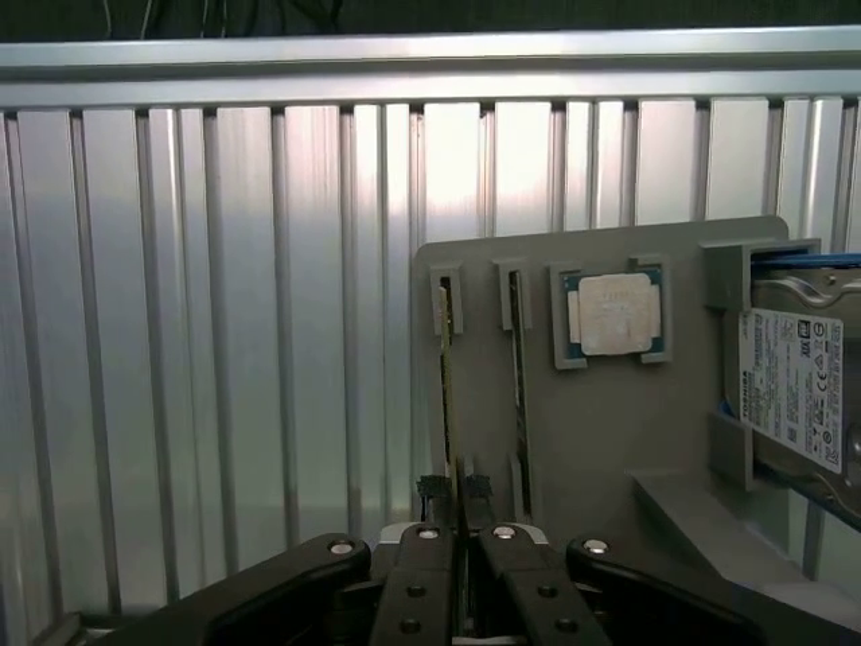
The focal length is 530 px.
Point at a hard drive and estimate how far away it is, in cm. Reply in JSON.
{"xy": [795, 389], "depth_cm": 22.9}
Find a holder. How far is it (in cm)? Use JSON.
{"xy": [604, 432], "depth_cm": 30.4}
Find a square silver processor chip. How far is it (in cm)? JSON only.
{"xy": [614, 316], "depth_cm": 28.5}
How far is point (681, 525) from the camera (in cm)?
25.1
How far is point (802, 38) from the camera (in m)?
0.28
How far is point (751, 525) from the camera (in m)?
0.31
